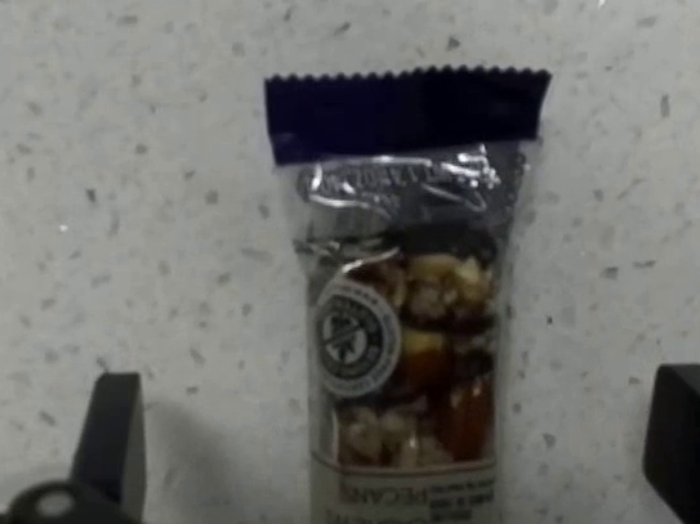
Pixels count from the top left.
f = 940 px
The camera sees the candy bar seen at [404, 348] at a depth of 16.1 cm.
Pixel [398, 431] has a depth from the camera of 16.4 cm.
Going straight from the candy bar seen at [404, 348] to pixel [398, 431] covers 1.5 cm.
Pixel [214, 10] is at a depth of 16.4 cm.
